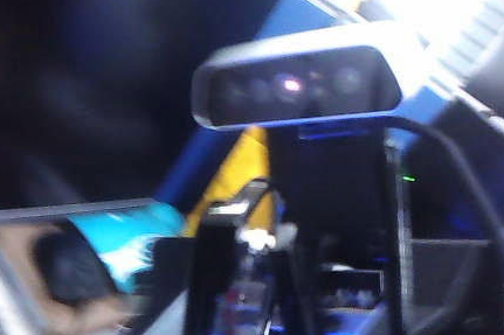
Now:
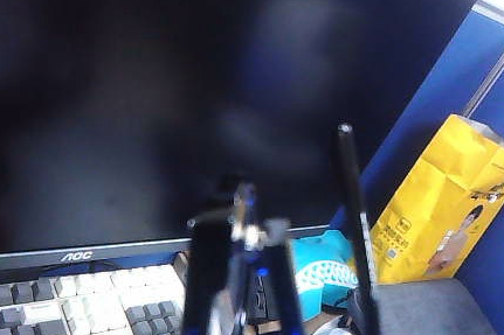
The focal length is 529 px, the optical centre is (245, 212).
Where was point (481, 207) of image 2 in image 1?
hidden
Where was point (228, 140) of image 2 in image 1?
[44, 105]
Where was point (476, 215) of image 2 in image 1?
hidden
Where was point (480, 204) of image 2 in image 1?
hidden
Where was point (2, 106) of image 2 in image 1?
out of view
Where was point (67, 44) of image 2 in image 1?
out of view
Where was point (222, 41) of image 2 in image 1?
out of view
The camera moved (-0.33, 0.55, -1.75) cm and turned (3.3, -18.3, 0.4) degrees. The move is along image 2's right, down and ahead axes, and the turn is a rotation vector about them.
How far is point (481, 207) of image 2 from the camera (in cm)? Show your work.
In image 1: hidden, so can't triangulate
Depth ≈ 74.8 cm
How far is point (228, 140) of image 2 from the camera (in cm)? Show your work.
In image 1: (44, 105)
Lens distortion: small
Without the rotation = (44, 105) rotated by (-3.3, 18.3, -0.4) degrees = (222, 143)
Shift in x = 222 - 228 = -6 px, too small to triangulate
Depth ≈ 41.6 cm
